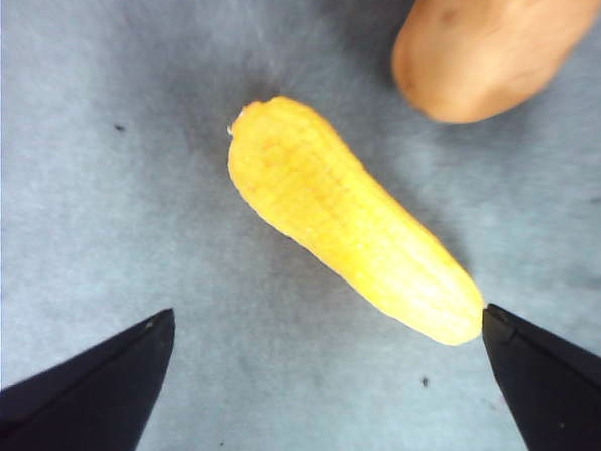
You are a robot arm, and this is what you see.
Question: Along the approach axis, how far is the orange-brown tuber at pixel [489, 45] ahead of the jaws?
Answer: About 0.050 m

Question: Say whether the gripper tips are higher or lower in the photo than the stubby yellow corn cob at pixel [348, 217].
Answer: Lower

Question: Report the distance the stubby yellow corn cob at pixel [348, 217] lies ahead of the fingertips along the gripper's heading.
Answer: About 0.046 m

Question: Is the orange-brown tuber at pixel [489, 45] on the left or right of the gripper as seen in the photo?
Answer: Right

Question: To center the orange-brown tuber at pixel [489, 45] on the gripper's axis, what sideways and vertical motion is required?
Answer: Right: 0.053 m / up: 0.075 m

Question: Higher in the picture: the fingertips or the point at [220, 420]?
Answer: The fingertips

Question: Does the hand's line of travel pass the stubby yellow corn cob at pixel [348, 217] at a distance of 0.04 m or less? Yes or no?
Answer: Yes

